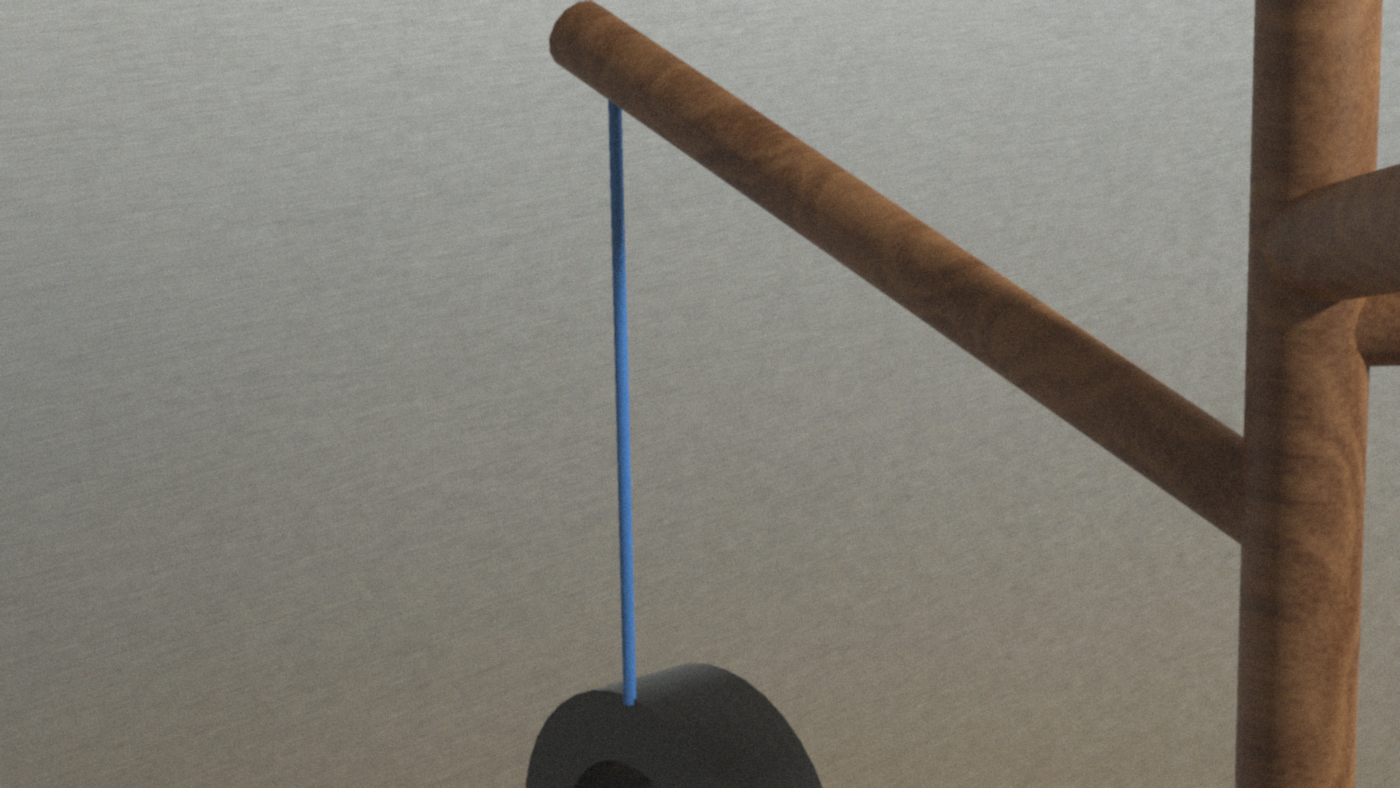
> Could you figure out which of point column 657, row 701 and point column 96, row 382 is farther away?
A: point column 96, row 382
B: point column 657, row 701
A
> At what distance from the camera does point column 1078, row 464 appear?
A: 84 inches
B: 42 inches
B
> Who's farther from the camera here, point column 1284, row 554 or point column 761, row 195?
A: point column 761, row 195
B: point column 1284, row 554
A
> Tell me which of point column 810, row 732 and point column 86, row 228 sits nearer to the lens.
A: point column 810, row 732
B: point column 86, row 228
B
